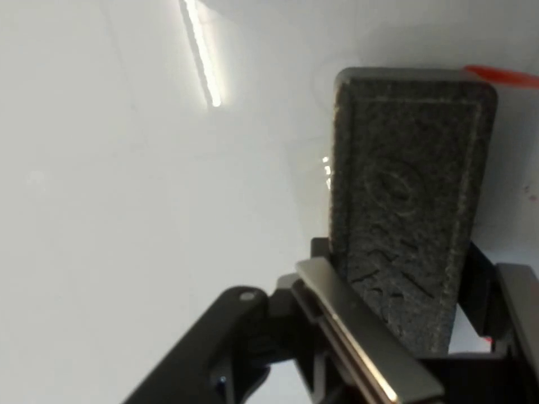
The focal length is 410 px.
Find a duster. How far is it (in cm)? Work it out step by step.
Position in the image: (410, 157)
Endpoints: (330, 205), (474, 215)
Apparent size = sqrt((474 - 330)**2 + (215 - 205)**2) = 144 px
True size ~ 4.9 cm
Distance from the camera = focal length * true size / apparent size = 410 * 4.9 / 144 = 14.0 cm
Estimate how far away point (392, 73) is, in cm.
13.5
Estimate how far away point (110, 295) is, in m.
0.22
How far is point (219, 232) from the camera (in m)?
0.20
